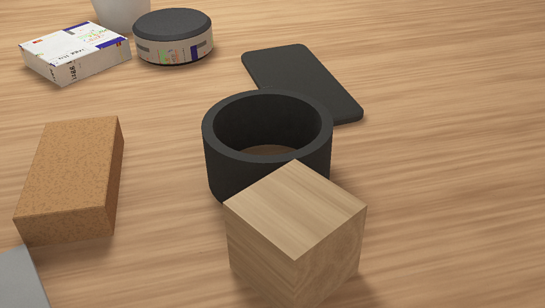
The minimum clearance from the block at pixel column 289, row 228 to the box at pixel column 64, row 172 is 83 mm.
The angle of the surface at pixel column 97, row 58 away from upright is 0°.
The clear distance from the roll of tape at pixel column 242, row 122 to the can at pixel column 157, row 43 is 154 mm.
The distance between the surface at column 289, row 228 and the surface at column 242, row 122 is 146 mm.
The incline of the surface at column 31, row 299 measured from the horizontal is 0°.
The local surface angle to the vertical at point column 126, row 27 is 9°.
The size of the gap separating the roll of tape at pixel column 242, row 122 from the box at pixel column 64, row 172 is 65 mm.
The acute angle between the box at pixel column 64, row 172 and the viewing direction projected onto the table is 10°.
